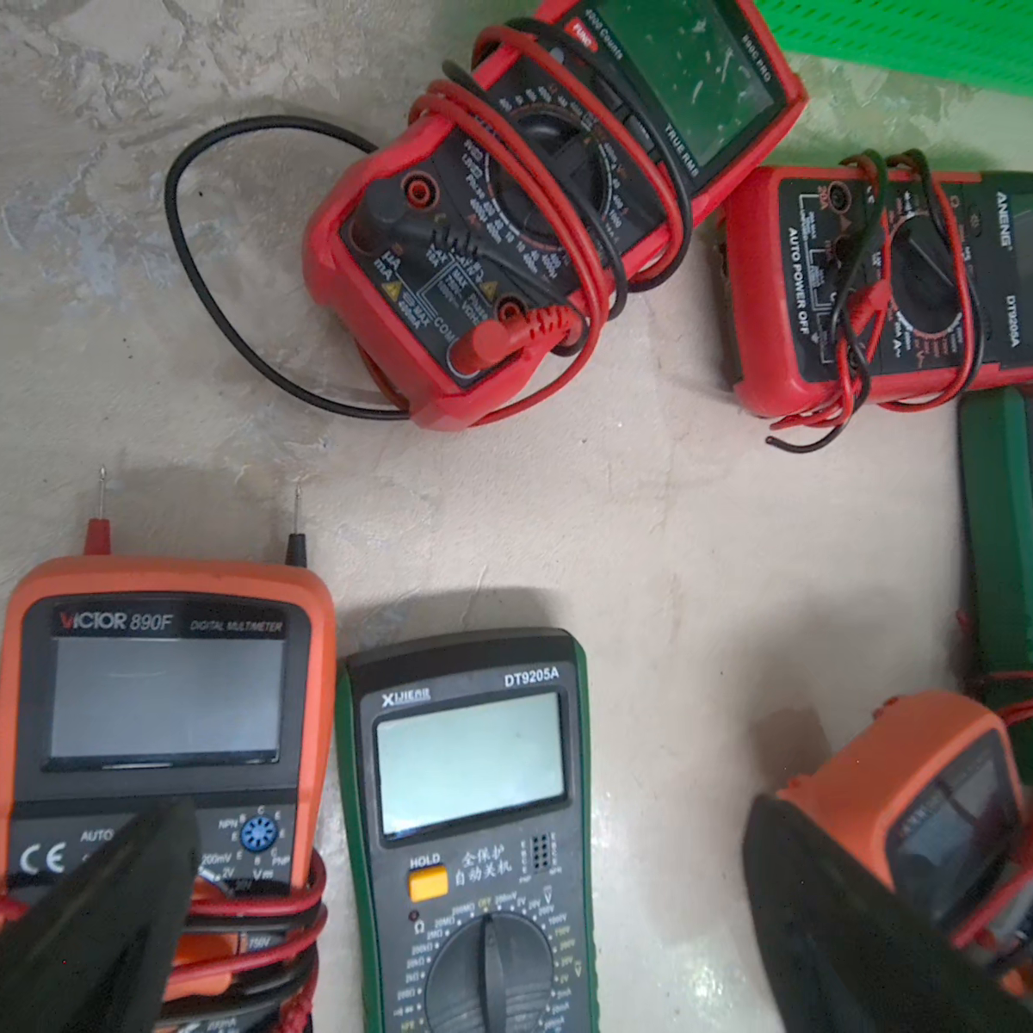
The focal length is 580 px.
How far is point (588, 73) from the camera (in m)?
0.173
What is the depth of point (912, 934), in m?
0.066
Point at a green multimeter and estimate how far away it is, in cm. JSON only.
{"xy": [462, 712], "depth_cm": 18.6}
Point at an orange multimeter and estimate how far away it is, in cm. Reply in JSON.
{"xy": [916, 798], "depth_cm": 19.7}
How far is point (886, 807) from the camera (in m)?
0.192
